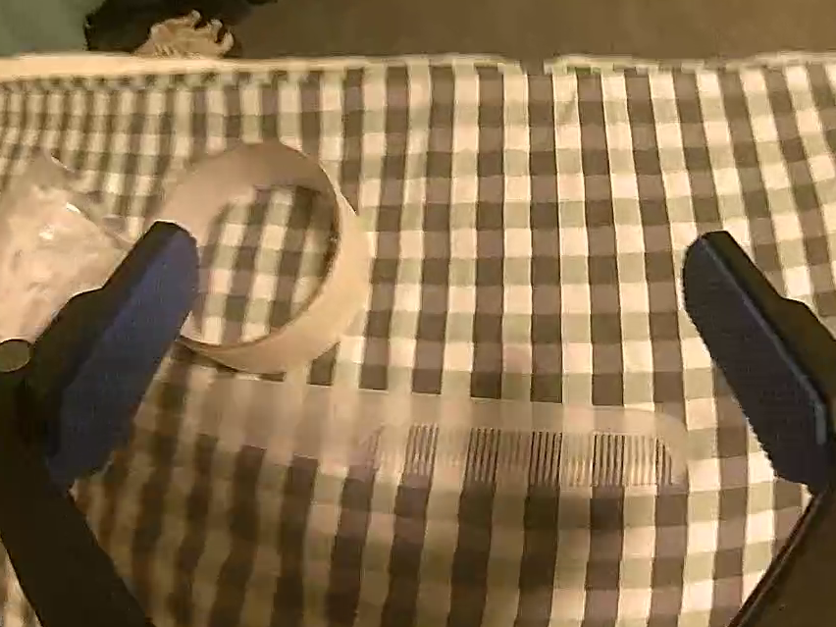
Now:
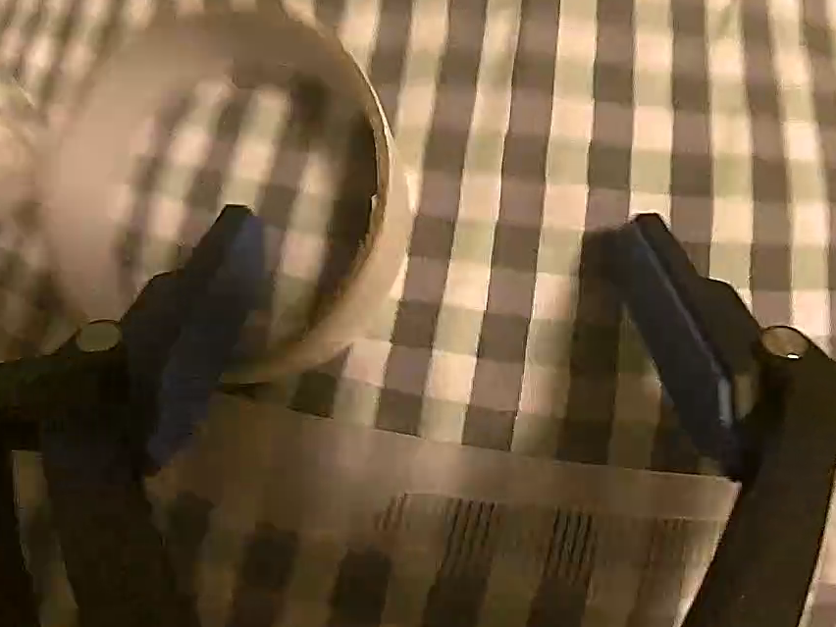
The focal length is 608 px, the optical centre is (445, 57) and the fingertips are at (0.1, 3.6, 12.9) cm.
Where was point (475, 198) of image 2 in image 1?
[410, 244]
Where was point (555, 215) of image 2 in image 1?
[460, 250]
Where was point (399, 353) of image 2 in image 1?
[370, 342]
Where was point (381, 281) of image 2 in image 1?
[344, 297]
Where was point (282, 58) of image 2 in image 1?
[285, 174]
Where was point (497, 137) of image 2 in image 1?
[419, 207]
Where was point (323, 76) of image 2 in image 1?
[308, 181]
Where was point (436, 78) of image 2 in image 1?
[380, 175]
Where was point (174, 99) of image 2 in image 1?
[217, 206]
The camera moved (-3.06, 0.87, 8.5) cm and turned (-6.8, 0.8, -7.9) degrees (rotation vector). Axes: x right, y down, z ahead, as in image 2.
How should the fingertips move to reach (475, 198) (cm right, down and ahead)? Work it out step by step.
In image 1: (410, 244)
Lens distortion: small
With the camera's turn undone = (410, 244) rotated by (6.8, -0.8, 7.9) degrees = (383, 161)
Disparity in x = 383 − 475 = -92 px
Pixels from centre = 383 − 445 = -62 px
Depth = (focal length × move right − pixels from centre × move ahead) / disparity = (608 × (-3.06) − (-62) × 8.5) / (-92) = (-1860.48 − (-527)) / (-92) = -1333.48 / (-92) = 14.5 cm
Right of the camera = (x − centre x) × depth / focal length = (475 − 445) × 14.5 / 608 = 0.7 cm
Down from the camera = (y − centre y) × depth / focal length = (198 − 57) × 14.5 / 608 = 3.4 cm
Offset = (right, down, depth) − fingertips = (0.7, 3.4, 14.5) − (0.1, 3.6, 12.9) = (0.6, -0.2, 1.6) cm
Would closing now pinch that exact spot? no
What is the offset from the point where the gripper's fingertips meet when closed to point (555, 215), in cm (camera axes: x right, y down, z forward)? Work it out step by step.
In image 1: (460, 250)
Lens distortion: small
With the camera's turn undone = (460, 250) rotated by (6.8, -0.8, 7.9) degrees = (430, 173)
Disparity in x = 430 − 555 = -125 px
Pixels from centre = 430 − 445 = -15 px
Depth = (focal length × move right − pixels from centre × move ahead) / disparity = (608 × (-3.06) − (-15) × 8.5) / (-125) = (-1860.48 − (-127.5)) / (-125) = -1732.98 / (-125) = 13.9 cm
Right of the camera ≈ 2.6 cm
Down from the camera ≈ 3.7 cm
Offset = (right, down, depth) − fingertips = (2.6, 3.7, 13.9) − (0.1, 3.6, 12.9) = (2.5, 0.1, 1.0) cm
Would closing now pinch that exact spot? maybe
